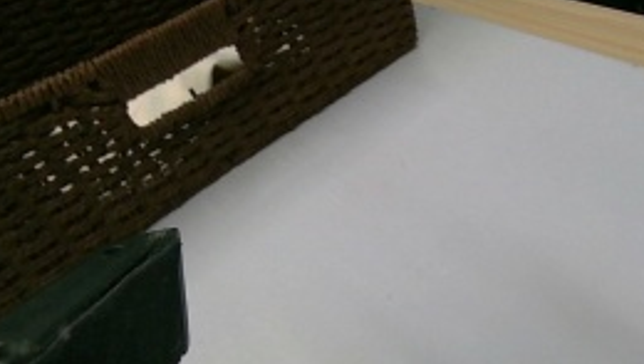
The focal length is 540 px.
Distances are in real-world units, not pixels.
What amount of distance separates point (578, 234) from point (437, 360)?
103 mm

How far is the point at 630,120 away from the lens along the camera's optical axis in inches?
12.50

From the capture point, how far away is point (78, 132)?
319mm

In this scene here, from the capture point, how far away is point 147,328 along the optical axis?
0.081 m

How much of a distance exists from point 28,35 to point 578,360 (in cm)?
51.7

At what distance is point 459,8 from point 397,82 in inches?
6.41

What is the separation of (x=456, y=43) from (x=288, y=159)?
173 millimetres

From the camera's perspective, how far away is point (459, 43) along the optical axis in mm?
435

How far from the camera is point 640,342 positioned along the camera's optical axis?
21.8 cm

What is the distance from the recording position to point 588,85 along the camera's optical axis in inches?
13.86

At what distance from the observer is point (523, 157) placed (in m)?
0.322

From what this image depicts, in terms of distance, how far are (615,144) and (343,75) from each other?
201mm

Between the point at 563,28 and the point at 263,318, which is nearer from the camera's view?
the point at 263,318

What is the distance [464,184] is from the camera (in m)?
0.320

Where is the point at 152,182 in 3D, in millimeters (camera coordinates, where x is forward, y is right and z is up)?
(363, -108, 0)

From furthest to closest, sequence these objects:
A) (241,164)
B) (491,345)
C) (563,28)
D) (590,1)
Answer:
1. (590,1)
2. (563,28)
3. (241,164)
4. (491,345)

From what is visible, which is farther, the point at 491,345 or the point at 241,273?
the point at 241,273

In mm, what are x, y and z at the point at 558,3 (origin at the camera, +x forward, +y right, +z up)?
(481, 219, 166)

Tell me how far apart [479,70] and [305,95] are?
0.132 meters

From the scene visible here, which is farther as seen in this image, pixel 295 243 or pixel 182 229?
pixel 182 229

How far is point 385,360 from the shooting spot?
0.251 m

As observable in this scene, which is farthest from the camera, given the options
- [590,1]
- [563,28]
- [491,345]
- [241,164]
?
[590,1]

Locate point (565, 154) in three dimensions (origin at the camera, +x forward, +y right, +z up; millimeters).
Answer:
(312, 148, 17)
